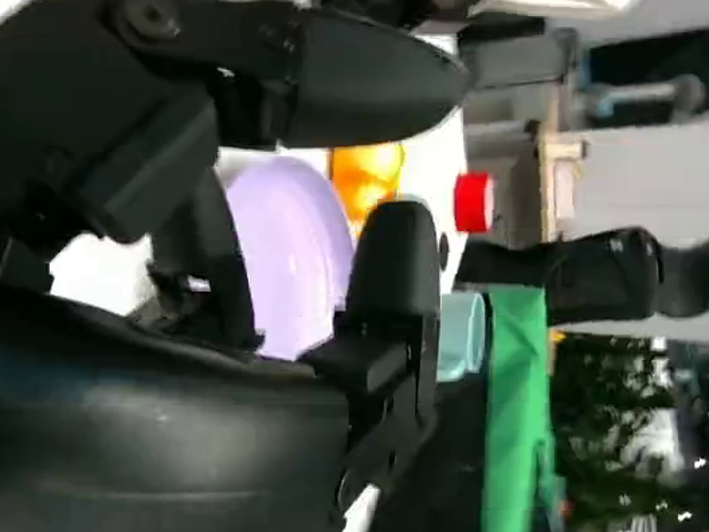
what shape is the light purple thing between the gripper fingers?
round, like a disc
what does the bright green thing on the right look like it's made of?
fabric, or something like it
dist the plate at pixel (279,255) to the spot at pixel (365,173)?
approximately 10.1 cm
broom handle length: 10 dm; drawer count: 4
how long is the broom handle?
the broom handle is 10 dm long.
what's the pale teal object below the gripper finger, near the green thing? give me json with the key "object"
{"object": "cup"}
